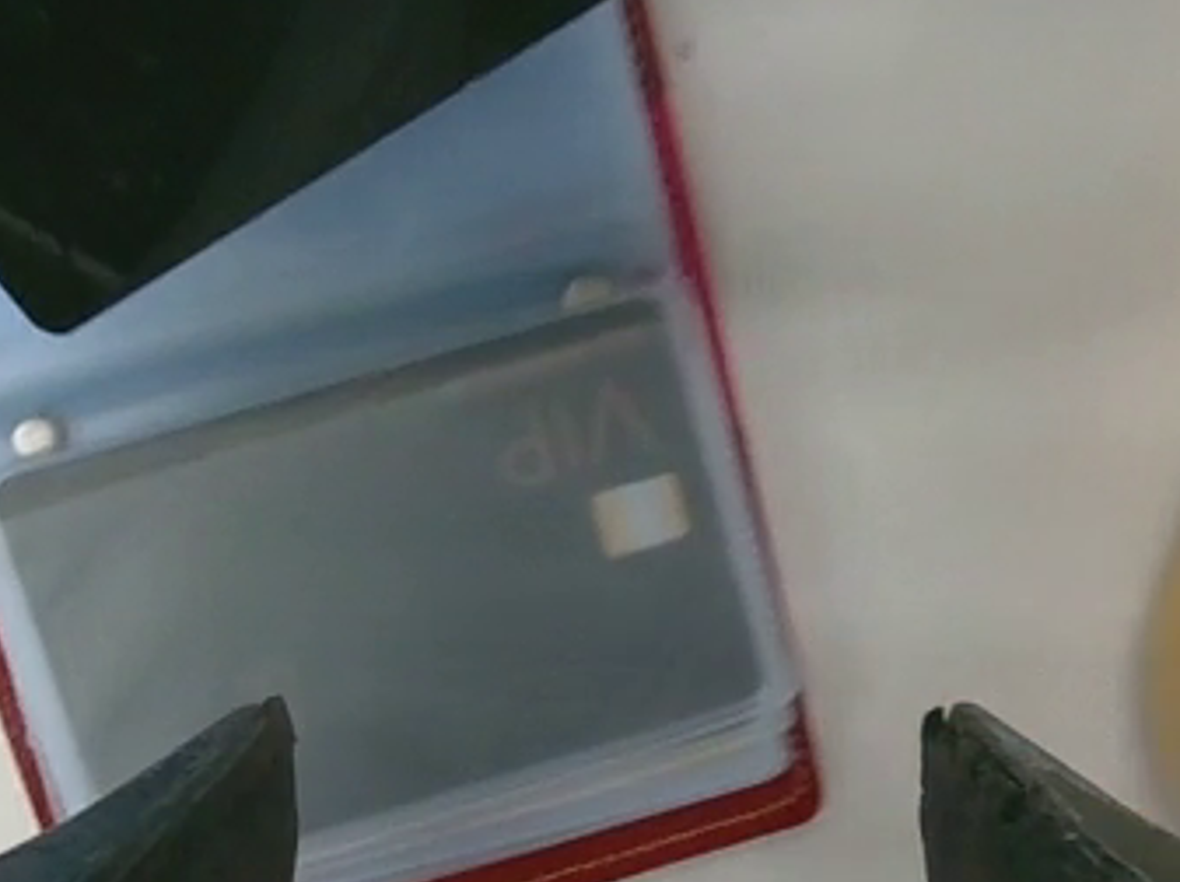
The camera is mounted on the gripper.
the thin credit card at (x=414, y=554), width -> 5.3 cm.
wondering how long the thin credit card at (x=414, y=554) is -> 8.5 cm.
